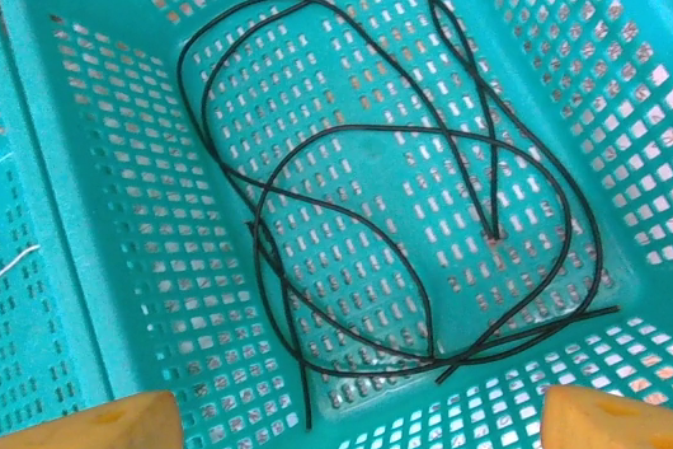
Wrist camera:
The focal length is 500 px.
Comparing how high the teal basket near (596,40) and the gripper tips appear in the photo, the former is higher.
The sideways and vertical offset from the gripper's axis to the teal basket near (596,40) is 10 cm to the right and 5 cm up.
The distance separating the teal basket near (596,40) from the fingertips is 19 cm.
